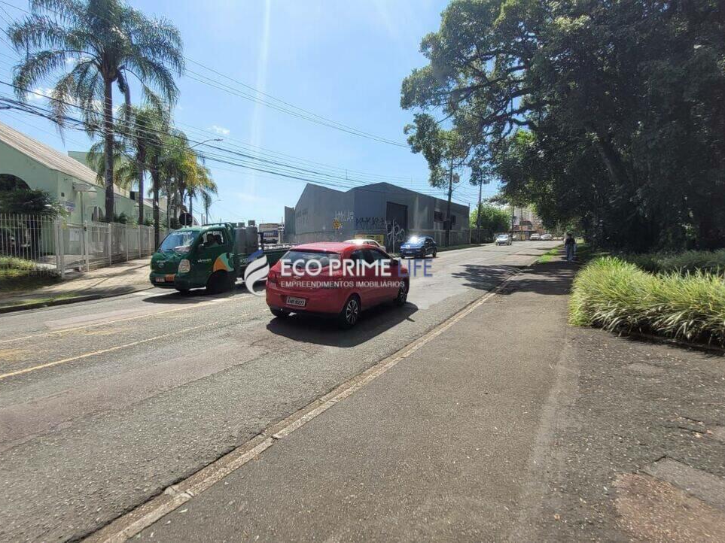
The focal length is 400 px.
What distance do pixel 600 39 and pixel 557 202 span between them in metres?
14.0

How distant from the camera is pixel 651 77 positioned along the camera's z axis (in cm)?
1310

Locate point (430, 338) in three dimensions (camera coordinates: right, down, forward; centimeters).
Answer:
(111, 112, 675)

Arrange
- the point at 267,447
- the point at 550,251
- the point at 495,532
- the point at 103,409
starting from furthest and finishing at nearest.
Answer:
the point at 550,251 > the point at 103,409 > the point at 267,447 > the point at 495,532

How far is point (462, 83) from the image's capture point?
845 inches

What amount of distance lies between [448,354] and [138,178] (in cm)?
2783

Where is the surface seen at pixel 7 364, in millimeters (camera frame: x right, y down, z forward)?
(-4624, 1212, 4904)

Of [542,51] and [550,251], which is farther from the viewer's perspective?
[550,251]

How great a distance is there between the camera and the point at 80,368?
189 inches

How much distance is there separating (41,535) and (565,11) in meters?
21.2

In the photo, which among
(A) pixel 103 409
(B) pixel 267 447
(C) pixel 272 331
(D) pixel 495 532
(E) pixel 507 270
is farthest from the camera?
(E) pixel 507 270

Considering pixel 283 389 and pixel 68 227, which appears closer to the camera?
pixel 283 389

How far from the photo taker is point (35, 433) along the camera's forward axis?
10.5 ft

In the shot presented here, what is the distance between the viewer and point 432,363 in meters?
5.36

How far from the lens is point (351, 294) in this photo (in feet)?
23.8

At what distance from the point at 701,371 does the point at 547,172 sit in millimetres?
22188

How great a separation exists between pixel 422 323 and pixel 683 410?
4.26 metres

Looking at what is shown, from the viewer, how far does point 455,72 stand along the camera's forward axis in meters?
20.4

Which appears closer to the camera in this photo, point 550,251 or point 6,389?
point 6,389

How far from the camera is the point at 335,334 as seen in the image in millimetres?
6827

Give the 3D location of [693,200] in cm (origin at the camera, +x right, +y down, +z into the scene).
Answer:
(1120, -242, 1433)

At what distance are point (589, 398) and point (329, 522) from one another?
3216 mm

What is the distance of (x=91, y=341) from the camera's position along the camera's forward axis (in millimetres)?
6056
